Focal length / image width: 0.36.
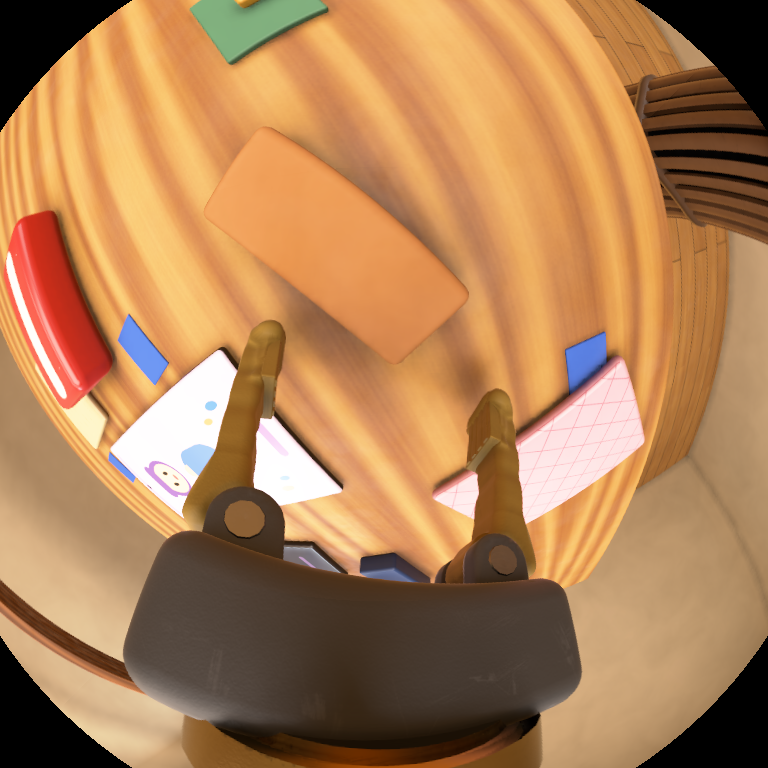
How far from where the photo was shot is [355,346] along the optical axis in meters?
0.15

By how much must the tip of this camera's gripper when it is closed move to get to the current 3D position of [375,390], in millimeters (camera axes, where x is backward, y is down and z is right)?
(-30, 7, -5)

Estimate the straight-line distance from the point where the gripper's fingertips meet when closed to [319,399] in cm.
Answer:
5.5

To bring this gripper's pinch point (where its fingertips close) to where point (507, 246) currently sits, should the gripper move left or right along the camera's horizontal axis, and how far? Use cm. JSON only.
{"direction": "right", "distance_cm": 6.1}

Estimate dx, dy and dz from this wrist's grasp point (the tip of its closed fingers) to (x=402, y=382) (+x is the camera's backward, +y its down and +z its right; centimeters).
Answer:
(-2.6, 0.2, 1.1)

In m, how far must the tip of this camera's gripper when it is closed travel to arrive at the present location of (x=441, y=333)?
0.04

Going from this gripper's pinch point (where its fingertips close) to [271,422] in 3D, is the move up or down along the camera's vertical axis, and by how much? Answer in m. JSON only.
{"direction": "down", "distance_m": 0.028}

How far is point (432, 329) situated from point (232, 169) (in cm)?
11.3

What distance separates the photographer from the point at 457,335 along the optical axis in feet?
0.47

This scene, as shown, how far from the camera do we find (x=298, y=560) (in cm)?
30.6

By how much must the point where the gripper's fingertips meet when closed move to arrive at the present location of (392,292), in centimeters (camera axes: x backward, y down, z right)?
(2.8, -3.4, 0.3)

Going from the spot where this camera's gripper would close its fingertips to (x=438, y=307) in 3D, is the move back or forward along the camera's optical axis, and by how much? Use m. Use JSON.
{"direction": "back", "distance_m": 0.025}

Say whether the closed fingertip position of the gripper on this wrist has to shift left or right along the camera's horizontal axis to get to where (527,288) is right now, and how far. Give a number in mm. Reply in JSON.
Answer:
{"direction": "right", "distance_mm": 76}

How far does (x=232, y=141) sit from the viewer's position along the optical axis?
87 millimetres

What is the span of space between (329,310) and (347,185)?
0.05 meters

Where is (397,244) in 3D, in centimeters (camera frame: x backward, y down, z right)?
(-9.7, -5.4, 0.5)

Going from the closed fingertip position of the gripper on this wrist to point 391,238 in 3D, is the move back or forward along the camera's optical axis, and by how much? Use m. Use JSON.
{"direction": "back", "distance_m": 0.040}

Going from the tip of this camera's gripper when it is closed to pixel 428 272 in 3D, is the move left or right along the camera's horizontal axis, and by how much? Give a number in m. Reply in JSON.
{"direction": "right", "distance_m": 0.017}

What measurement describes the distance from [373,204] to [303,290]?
0.05 meters

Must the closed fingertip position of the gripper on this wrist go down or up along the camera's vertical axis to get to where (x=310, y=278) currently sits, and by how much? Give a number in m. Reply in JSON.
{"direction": "up", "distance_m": 0.040}
